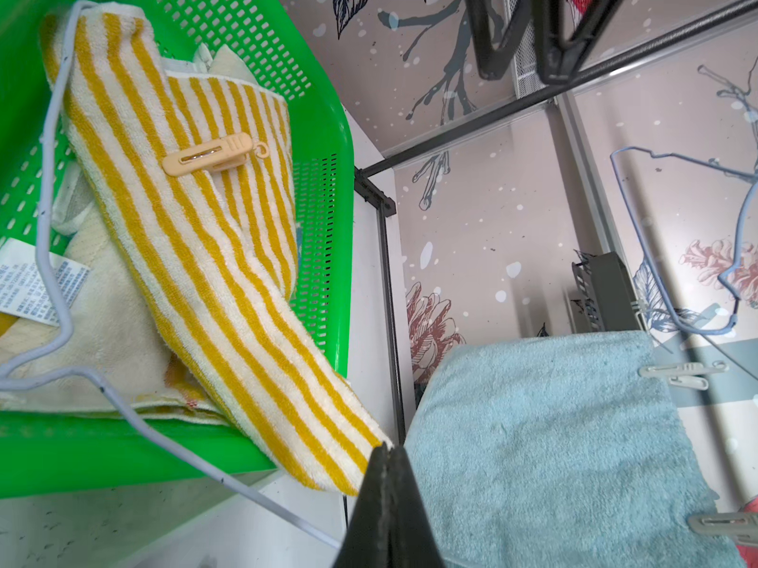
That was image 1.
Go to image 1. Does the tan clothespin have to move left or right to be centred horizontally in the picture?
right
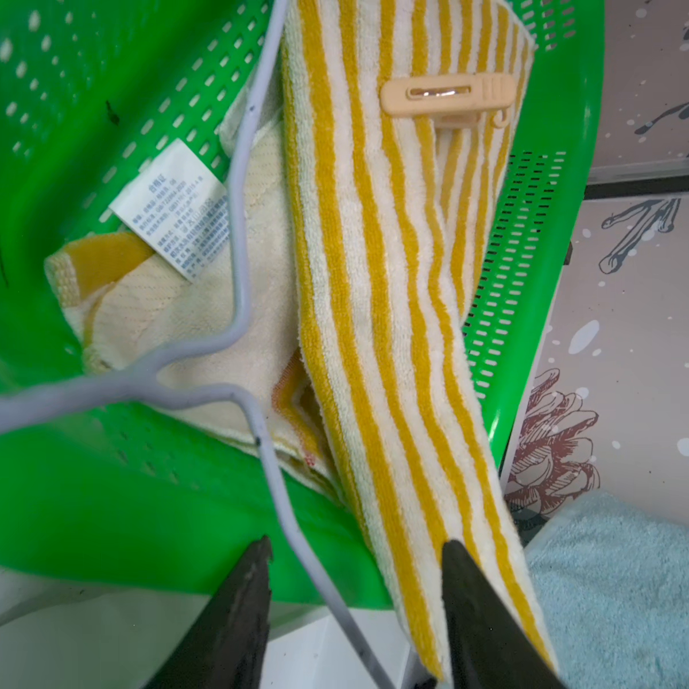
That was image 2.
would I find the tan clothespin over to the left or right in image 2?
right
